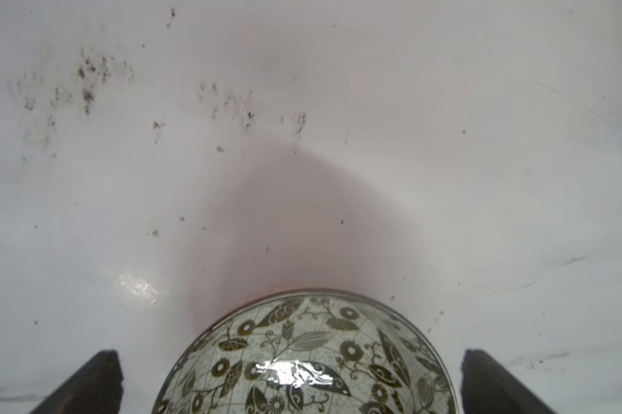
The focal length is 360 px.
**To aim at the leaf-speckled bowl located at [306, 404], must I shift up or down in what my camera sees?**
Should be down.

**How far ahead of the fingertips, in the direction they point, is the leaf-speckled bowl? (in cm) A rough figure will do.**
That'd be 5 cm.

